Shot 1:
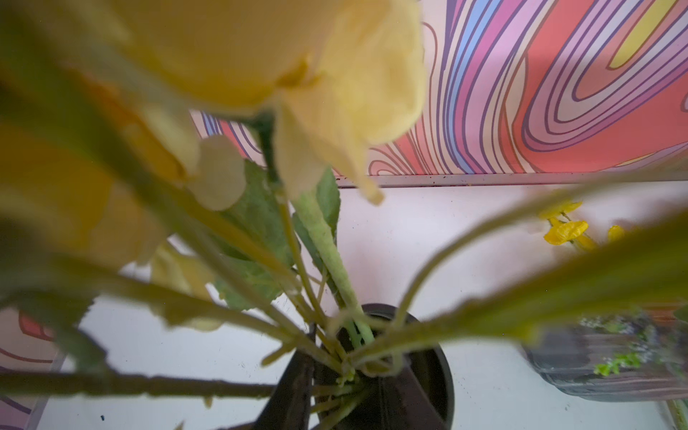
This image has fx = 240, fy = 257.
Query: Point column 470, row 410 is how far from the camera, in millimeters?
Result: The depth is 286 millimetres.
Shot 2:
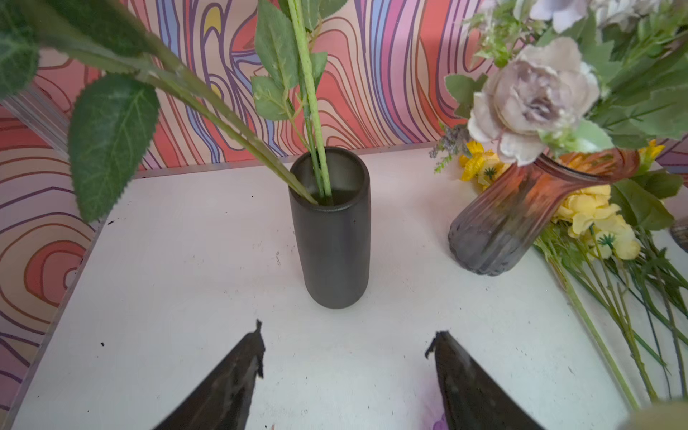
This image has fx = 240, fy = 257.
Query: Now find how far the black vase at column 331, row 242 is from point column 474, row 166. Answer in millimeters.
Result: Straight line: 340 millimetres.
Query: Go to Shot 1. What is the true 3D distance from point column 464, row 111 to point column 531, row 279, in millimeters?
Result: Looks like 366 millimetres.
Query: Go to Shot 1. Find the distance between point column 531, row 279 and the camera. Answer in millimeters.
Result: I'd estimate 47 millimetres.
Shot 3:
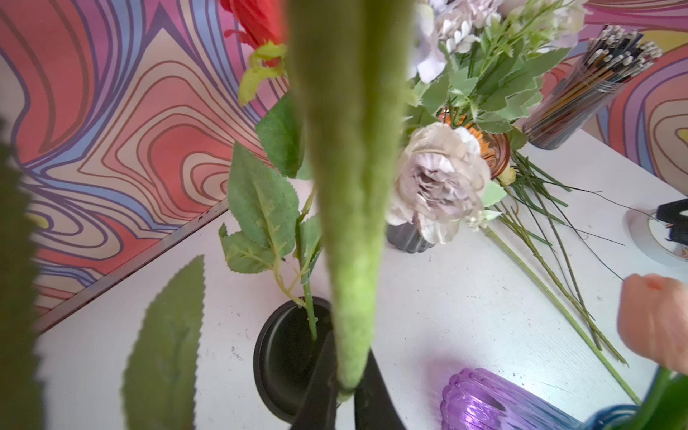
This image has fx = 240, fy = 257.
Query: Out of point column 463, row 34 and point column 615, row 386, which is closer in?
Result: Closer: point column 463, row 34
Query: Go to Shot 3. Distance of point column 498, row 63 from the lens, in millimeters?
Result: Approximately 202 millimetres.
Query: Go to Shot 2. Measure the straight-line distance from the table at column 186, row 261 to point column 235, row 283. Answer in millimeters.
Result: Around 96 millimetres.
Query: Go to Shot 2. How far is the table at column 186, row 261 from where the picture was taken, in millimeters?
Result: Around 388 millimetres.
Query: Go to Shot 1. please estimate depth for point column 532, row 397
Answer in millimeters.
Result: Its depth is about 292 millimetres.
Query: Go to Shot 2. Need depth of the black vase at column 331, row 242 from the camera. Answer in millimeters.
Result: It's 216 millimetres away.
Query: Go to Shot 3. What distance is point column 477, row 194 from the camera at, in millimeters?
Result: Approximately 133 millimetres.
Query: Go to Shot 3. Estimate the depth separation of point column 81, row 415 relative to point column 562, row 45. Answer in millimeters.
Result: I'd say 85 millimetres.
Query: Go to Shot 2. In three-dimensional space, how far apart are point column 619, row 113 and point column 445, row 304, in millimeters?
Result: Best guess: 269 millimetres.
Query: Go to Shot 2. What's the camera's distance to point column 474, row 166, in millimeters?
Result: I'd say 430 millimetres.
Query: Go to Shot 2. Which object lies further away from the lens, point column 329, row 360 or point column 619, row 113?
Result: It would be point column 329, row 360.
